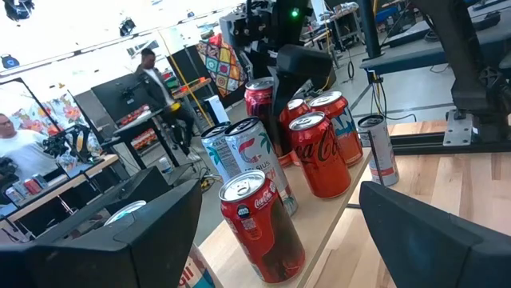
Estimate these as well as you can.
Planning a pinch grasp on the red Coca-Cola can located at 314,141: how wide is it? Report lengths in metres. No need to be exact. 0.06 metres
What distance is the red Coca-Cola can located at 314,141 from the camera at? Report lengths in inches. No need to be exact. 14 inches
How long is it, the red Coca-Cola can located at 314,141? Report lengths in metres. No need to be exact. 0.13 metres
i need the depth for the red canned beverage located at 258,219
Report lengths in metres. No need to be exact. 0.26 metres
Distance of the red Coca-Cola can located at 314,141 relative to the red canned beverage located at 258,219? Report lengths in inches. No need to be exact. 6 inches
